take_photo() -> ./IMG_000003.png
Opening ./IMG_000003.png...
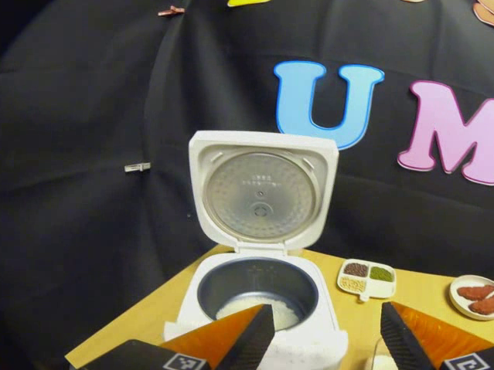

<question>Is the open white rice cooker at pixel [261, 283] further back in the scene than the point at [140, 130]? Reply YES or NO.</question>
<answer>NO</answer>
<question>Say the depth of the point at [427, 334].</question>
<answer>7.3 centimetres</answer>
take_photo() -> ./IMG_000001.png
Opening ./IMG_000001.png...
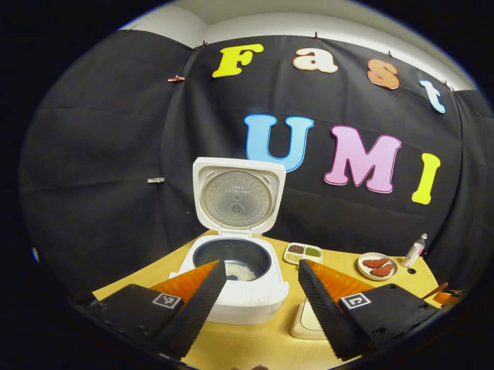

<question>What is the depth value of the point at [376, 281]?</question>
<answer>34.6 centimetres</answer>
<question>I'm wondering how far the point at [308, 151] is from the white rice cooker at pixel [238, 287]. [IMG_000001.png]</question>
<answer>62.6 centimetres</answer>
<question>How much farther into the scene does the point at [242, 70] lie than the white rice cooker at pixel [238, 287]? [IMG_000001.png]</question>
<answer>46.3 centimetres</answer>
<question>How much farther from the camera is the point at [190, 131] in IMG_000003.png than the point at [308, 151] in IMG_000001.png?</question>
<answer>18.3 centimetres</answer>
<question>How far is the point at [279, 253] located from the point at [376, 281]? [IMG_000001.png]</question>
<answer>41.8 centimetres</answer>
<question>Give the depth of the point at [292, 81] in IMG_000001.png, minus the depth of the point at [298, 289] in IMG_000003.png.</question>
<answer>20.0 centimetres</answer>
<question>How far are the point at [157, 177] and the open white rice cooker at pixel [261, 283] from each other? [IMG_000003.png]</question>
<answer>62.5 centimetres</answer>
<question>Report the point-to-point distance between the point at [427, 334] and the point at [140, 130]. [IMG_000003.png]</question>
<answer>95.1 centimetres</answer>
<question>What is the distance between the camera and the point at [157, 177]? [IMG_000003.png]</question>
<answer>90.4 centimetres</answer>
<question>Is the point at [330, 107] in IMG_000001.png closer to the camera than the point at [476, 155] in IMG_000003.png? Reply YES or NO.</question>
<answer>NO</answer>
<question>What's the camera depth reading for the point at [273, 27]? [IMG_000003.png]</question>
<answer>64.0 centimetres</answer>
